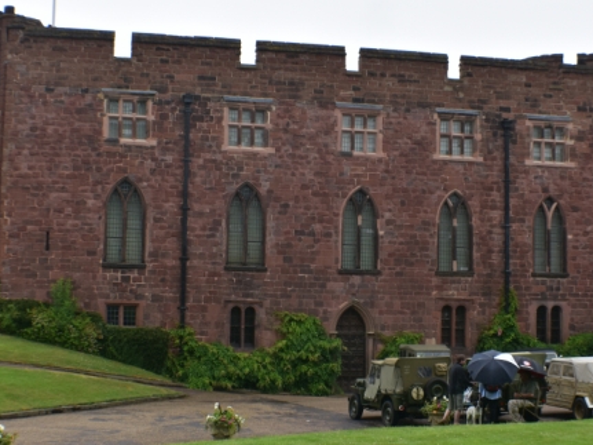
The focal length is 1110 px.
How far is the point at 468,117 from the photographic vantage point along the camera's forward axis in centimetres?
3916

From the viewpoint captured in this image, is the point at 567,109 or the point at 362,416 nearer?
the point at 362,416

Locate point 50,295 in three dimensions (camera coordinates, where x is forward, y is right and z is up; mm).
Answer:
(35533, -7889, -2336)

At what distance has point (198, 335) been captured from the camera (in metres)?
36.3

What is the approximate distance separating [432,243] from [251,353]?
752 centimetres

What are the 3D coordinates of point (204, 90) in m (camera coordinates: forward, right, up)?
(37.12, -3.09, 4.43)

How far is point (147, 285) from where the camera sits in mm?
36268

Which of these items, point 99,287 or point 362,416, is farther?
point 99,287

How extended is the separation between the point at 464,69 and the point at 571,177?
5571mm

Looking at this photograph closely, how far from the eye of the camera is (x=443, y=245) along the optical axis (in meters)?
38.9

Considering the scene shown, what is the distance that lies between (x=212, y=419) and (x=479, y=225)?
754 inches

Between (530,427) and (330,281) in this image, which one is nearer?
(530,427)

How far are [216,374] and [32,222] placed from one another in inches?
303

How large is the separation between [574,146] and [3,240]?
20.3 m

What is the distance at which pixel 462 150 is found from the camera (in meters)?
39.2

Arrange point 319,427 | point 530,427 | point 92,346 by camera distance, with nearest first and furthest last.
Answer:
point 530,427, point 319,427, point 92,346

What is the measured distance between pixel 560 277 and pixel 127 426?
19958mm

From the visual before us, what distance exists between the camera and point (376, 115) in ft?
126

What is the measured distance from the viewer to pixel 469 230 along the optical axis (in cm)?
3900

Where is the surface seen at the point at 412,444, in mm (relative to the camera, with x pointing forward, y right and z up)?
(18940, 1984, -3802)

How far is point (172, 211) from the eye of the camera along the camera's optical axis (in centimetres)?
3666

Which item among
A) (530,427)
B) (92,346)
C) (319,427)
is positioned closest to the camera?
(530,427)

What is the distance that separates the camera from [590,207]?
40150mm
